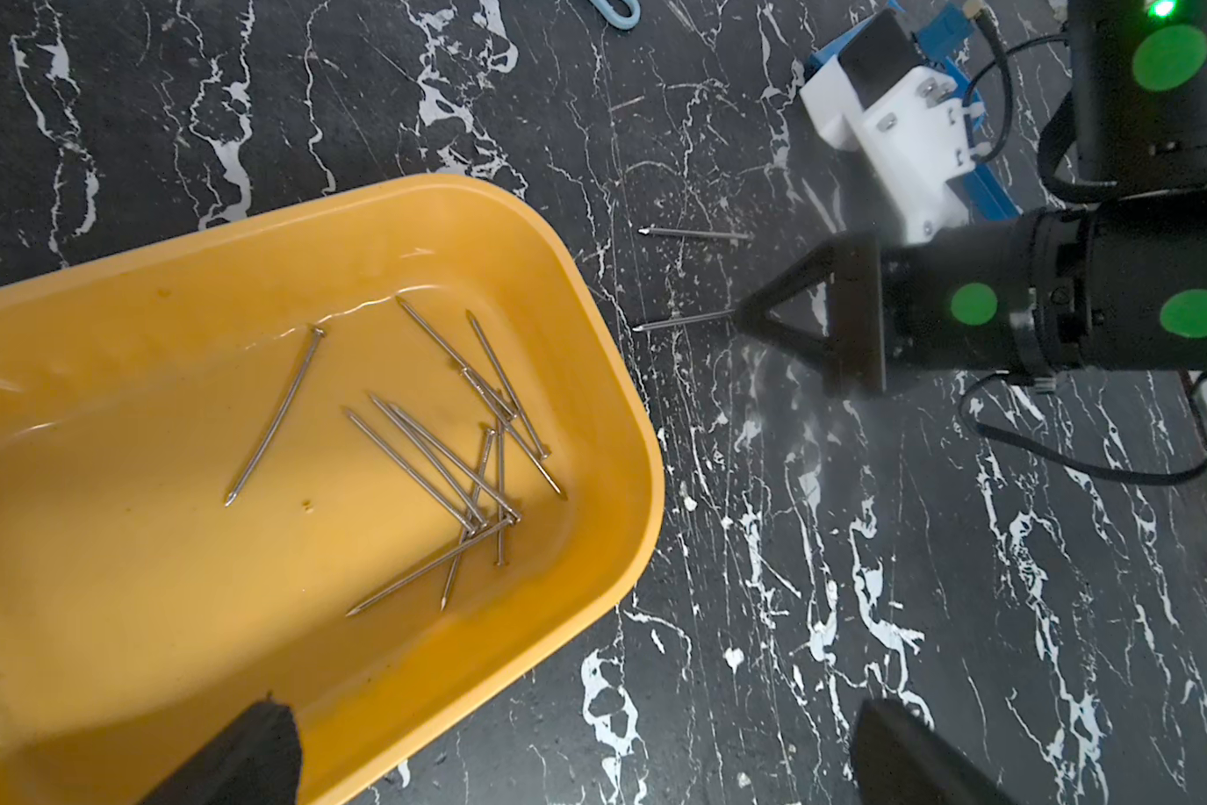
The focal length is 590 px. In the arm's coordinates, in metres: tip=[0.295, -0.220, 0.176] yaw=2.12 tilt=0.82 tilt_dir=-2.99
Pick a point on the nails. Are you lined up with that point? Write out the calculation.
Nails: pixel (439, 456)
Going straight down, the gripper lands at: (429, 638)
Error right in the picture ≈ 0.001 m
Error up in the picture ≈ 0.070 m
Picture right, in the arm's axes = (cos(yaw), sin(yaw)) = (cos(2.12), sin(2.12)) = (-0.522, 0.853)
Picture up, in the arm's axes = (-sin(yaw), cos(yaw)) = (-0.853, -0.522)
Move = error right × picture right + error up × picture up = 0.001 × (-0.522, 0.853) + 0.070 × (-0.853, -0.522) = (-0.060, -0.036) m
Goal = tip + move = (0.295, -0.220) + (-0.060, -0.036) = (0.235, -0.256) m
Distance to move = √((-0.060)² + (-0.036)²) = 0.070 m
Lined up (within 0.02 m)? 0.070 ≥ 0.02, so no
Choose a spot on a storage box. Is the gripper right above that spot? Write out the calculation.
Storage box: pixel (27, 521)
Going straight down, the gripper lands at: (429, 638)
Error right in the picture ≈ -0.137 m
Error up in the picture ≈ 0.040 m
Picture right, in the arm's axes = (cos(yaw), sin(yaw)) = (cos(2.12), sin(2.12)) = (-0.522, 0.853)
Picture up, in the arm's axes = (-sin(yaw), cos(yaw)) = (-0.853, -0.522)
Move = error right × picture right + error up × picture up = -0.137 × (-0.522, 0.853) + 0.040 × (-0.853, -0.522) = (0.037, -0.138) m
Goal = tip + move = (0.295, -0.220) + (0.037, -0.138) = (0.332, -0.358) m
Distance to move = √(0.037² + (-0.138)²) = 0.143 m
Lined up (within 0.02 m)? 0.143 ≥ 0.02, so no
